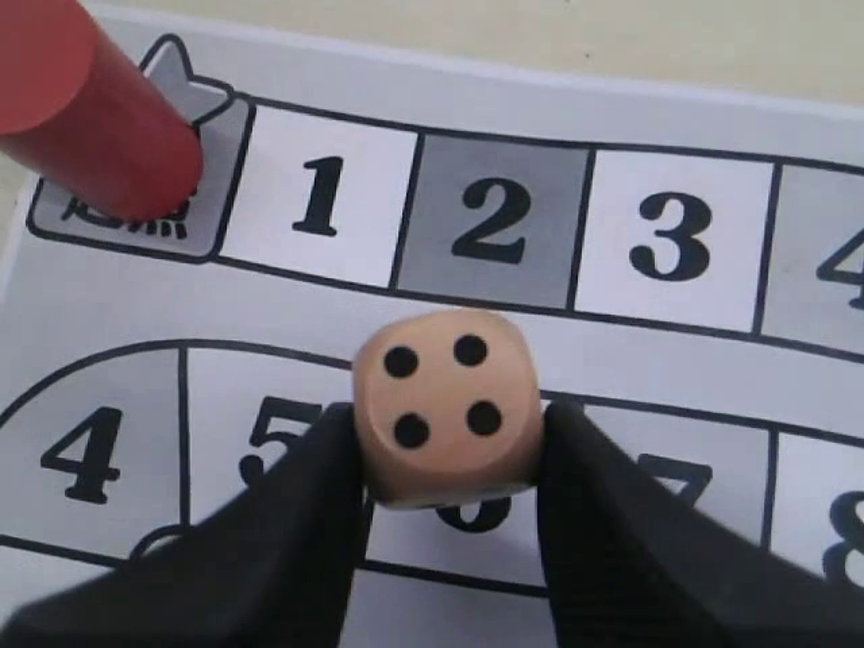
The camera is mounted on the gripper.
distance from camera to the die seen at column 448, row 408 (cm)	10.6
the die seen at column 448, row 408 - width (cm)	3.0
